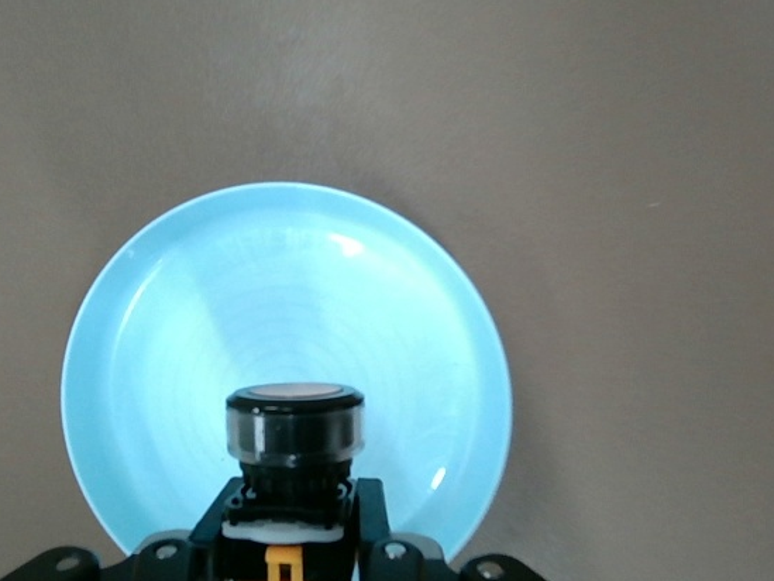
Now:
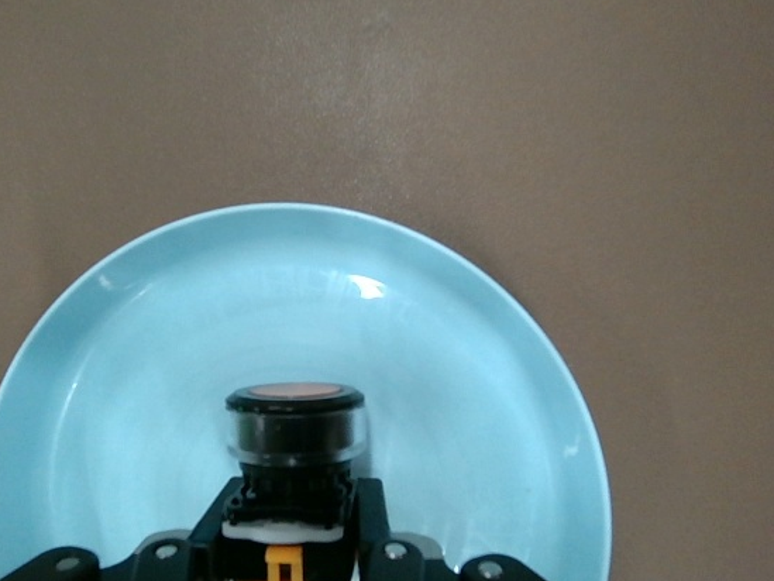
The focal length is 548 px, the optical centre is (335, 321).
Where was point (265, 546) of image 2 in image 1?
moved
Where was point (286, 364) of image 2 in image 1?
[281, 311]
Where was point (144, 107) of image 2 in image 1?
[141, 118]
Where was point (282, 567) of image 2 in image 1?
moved
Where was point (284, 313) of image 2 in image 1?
[274, 271]
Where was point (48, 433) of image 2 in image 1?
[101, 388]
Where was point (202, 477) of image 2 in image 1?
[226, 408]
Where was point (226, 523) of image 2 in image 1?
on the gripper
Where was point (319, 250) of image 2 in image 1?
[295, 217]
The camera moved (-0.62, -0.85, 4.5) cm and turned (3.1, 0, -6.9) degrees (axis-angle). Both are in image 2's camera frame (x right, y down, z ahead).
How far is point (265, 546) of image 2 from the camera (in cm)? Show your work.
Same point in image 1: it moved, so can't triangulate
Estimated depth ≈ 12.3 cm
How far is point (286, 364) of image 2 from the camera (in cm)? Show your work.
Same point in image 1: (281, 311)
Lens distortion: small
Without the rotation = (281, 311) rotated by (-3.1, 0, 6.9) degrees = (281, 334)
Shift in y = 334 - 364 = -30 px
Pixels from centre = 334 - 321 = 13 px
Depth = (focal length * move down - pixels from centre * move ahead) / shift = (548 * (-0.85) - 13 * 4.5) / (-30) = (-465.8 - 58.5) / (-30) = -524.3 / (-30) = 17.5 cm
